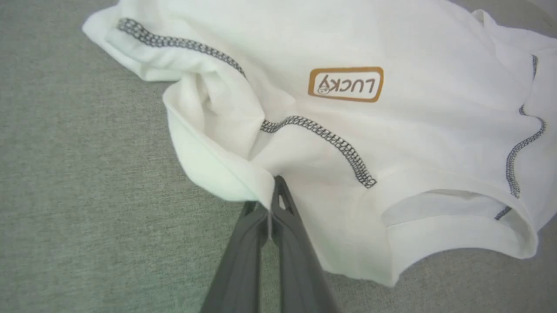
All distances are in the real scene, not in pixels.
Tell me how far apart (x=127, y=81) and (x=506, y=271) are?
0.288 meters

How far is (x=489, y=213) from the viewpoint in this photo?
154 millimetres

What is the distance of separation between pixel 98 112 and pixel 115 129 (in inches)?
0.62

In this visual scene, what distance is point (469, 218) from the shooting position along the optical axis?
151mm

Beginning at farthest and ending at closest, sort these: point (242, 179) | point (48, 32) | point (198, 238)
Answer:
point (48, 32)
point (198, 238)
point (242, 179)

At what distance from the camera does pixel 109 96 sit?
0.126 meters

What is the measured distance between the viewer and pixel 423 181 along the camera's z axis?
0.143m

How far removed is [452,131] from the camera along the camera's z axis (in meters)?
0.163

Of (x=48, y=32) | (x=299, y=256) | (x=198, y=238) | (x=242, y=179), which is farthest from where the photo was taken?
(x=48, y=32)

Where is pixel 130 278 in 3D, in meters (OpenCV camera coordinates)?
(-0.070, 0.062, 0.100)

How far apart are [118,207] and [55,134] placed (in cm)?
5.6

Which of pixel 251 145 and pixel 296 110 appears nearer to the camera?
pixel 251 145

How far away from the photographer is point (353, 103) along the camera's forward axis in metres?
0.140

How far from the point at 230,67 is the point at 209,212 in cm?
7.6

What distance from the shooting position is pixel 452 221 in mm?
147

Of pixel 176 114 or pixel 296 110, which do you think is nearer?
pixel 176 114

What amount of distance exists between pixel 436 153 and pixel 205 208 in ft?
0.543

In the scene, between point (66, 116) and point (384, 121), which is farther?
point (384, 121)

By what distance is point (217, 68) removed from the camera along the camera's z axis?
10.7 cm

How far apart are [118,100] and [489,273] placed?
0.268m

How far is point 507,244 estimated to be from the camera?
146mm

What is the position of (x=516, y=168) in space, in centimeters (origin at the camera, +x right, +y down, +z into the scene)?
(19.7, 1.5, 16.7)

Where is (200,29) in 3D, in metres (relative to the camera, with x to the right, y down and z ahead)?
(-0.039, -0.061, 0.108)
